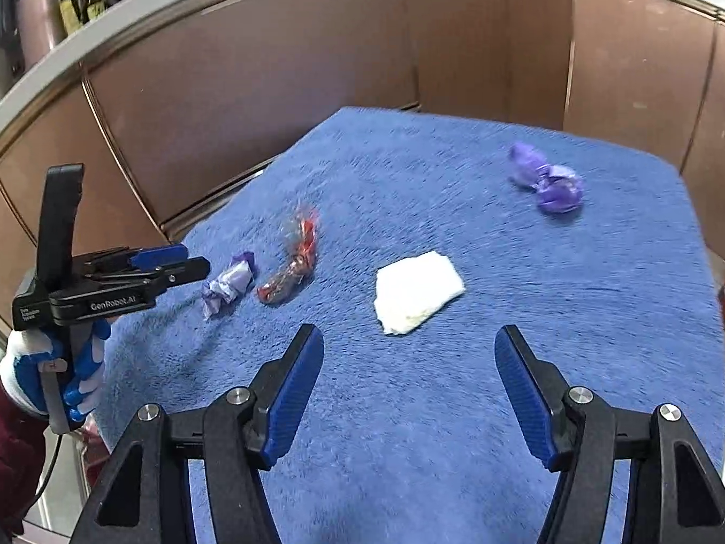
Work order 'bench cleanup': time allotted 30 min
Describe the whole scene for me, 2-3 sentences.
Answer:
A few crumpled wrappers, two purple and one clear and reddish, lie spread out around a folded white piece that looks like tissue. Two black jaws with blue pads reach in from the bottom, and a gloved hand holds another black gripper at the left. Brown panels curve around the back.
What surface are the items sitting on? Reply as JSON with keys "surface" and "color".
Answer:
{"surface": "fabric-like covering", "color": "blue"}
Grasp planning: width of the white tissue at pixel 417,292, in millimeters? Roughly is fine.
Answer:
Best guess: 73 mm.
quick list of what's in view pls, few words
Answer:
crumpled wrappers, folded white tissue, grippers, gloved hand
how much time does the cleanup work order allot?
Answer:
The work order allots 30 min.
